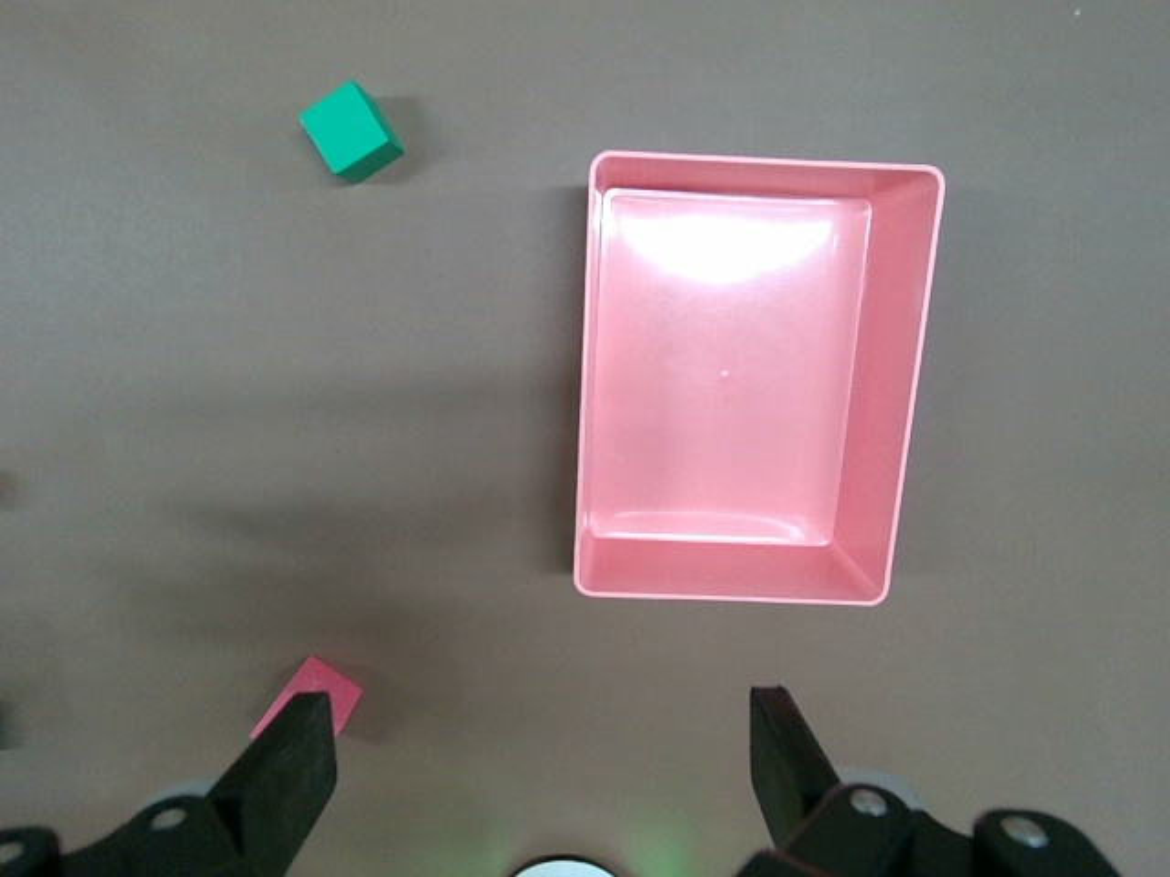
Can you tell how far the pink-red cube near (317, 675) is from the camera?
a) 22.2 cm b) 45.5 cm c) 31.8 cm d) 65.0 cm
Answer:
d
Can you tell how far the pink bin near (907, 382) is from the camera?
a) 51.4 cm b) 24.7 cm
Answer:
a
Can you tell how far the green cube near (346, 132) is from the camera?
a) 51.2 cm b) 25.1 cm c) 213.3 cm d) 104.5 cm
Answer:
a
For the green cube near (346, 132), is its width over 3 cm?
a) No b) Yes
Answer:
b
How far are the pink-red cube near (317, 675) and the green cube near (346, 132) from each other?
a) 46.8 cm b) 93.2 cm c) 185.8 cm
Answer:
a
